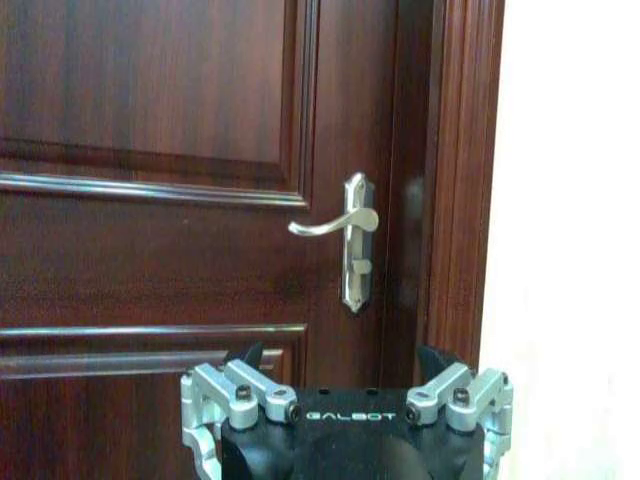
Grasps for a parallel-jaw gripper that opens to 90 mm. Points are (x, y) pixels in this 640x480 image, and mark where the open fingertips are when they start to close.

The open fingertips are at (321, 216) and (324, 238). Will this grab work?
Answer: Yes

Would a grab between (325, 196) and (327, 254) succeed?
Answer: Yes

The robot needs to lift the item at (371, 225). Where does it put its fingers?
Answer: [[329, 205], [330, 242]]

